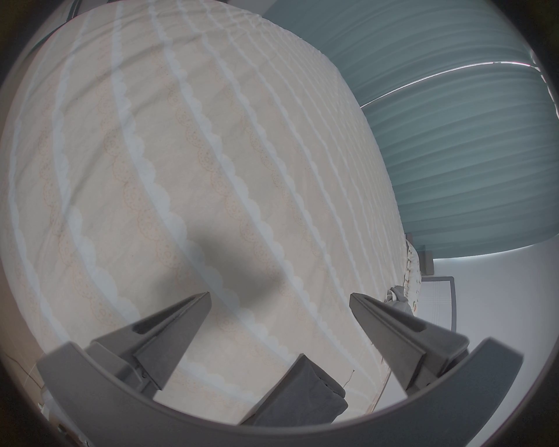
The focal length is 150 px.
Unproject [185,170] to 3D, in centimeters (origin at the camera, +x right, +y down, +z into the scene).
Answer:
(-8.8, -5.0, 12.5)

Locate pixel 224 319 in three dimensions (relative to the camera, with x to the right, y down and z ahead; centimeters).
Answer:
(-5.4, 9.4, 12.9)

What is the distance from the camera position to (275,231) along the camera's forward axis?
18.4 centimetres

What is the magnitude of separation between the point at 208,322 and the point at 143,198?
126mm

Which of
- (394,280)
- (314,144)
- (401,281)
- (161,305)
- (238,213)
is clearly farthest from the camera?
(401,281)

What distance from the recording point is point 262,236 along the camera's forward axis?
0.171 m

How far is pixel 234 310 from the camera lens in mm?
138

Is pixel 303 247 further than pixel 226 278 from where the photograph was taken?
Yes

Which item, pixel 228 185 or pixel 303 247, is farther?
pixel 303 247

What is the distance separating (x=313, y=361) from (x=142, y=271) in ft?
0.916

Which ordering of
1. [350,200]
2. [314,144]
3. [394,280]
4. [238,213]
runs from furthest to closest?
[394,280], [350,200], [314,144], [238,213]

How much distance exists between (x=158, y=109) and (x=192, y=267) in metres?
0.165

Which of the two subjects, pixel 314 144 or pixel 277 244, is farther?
pixel 314 144

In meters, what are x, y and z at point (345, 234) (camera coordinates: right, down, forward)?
(0.139, 0.023, 0.300)

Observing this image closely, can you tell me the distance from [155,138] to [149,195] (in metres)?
0.058

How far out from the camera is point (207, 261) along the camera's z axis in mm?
129

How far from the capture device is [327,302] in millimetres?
235

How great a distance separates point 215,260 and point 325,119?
402 millimetres

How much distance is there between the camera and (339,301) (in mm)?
260

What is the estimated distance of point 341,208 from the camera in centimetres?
30.1

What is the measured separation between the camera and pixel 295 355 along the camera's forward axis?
17.8cm

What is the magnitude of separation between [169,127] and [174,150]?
29 millimetres

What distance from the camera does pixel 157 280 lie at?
0.099 metres
